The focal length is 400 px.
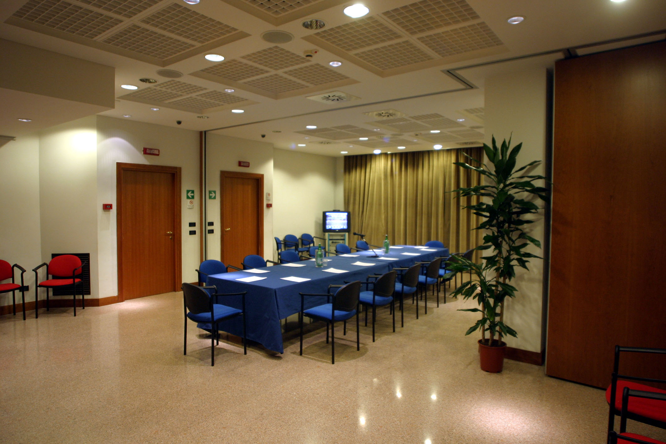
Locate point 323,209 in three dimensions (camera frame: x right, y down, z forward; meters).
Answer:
(-0.27, -0.36, 11.38)

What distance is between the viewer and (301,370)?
12.7 ft

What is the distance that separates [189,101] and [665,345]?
5767mm

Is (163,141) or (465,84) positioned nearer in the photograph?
(465,84)

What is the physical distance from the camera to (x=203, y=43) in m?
3.57

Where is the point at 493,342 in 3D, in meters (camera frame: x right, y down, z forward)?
(1.57, 1.18, 3.93)

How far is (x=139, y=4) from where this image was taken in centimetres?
286

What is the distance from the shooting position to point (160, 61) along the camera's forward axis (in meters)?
4.02

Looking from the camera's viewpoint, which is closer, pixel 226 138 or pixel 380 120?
pixel 380 120

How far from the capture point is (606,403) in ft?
10.9

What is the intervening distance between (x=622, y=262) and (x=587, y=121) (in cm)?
125

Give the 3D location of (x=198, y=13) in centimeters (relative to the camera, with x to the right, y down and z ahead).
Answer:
(-101, -156, 300)

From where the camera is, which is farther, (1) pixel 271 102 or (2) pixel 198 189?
(2) pixel 198 189

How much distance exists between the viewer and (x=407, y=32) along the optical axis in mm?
3301

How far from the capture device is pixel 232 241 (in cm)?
827

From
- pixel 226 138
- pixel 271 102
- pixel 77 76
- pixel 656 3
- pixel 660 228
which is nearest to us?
pixel 656 3

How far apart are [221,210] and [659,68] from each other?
6848 mm

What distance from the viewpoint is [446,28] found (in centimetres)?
321

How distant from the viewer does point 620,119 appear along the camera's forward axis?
3.37m

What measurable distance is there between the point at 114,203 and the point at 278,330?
4000 millimetres

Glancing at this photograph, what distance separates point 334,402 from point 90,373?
2.36 m

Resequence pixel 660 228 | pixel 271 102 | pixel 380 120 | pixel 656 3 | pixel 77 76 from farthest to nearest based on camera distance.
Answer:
pixel 380 120, pixel 271 102, pixel 77 76, pixel 660 228, pixel 656 3

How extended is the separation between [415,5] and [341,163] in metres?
8.75
